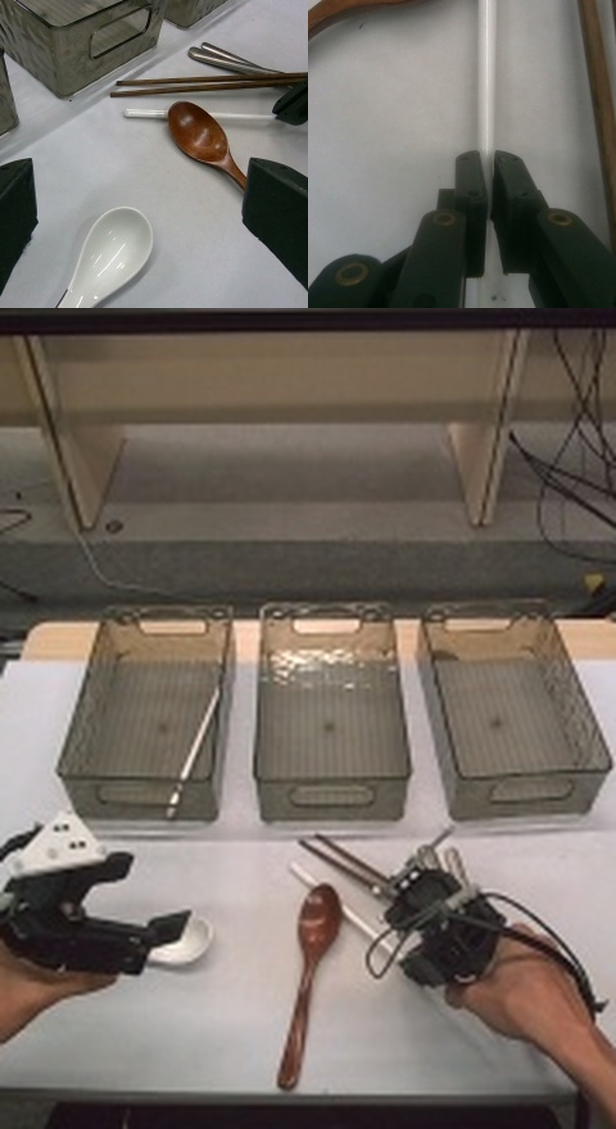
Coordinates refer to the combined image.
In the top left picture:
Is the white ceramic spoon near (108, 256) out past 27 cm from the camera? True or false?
false
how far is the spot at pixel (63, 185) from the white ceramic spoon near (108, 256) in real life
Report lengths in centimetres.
~6.8 cm
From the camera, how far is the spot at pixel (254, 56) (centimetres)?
~36.6 cm
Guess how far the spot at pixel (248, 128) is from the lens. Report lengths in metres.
~0.291 m
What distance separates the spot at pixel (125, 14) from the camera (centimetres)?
~25.2 cm
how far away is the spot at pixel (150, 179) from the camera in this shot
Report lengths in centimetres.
~23.5 cm
